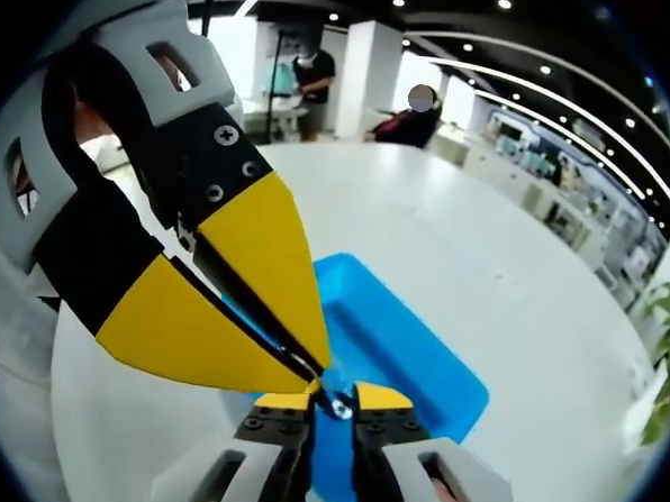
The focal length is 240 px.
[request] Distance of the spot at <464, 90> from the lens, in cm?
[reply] Estimated at 346.7 cm.
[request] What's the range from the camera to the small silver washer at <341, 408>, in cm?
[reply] Depth: 9.0 cm.
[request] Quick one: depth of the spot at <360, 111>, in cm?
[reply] The spot at <360, 111> sits about 296.8 cm away.
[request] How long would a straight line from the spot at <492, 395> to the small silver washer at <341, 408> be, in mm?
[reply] It's about 200 mm.
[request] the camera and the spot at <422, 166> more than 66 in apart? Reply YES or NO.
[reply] NO
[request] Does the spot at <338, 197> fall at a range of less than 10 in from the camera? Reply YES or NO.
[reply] NO
